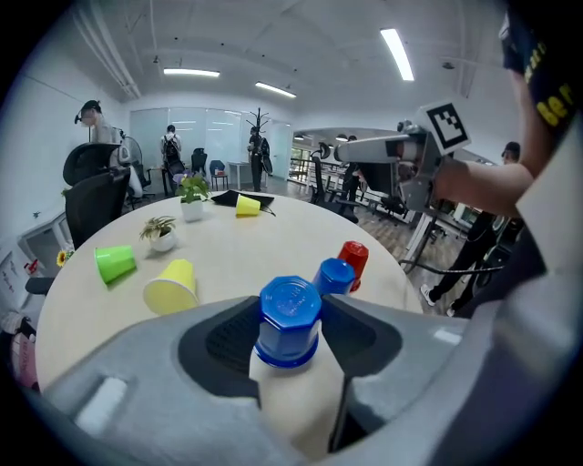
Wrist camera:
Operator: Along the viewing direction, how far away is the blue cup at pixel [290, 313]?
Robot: ~6.8cm
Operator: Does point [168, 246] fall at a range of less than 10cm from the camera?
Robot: no
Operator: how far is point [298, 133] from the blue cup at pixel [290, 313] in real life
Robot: ~595.8cm
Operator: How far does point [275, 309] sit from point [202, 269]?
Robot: ~23.3cm
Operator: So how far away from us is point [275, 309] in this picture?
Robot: ~6.9cm
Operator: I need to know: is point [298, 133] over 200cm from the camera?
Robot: yes
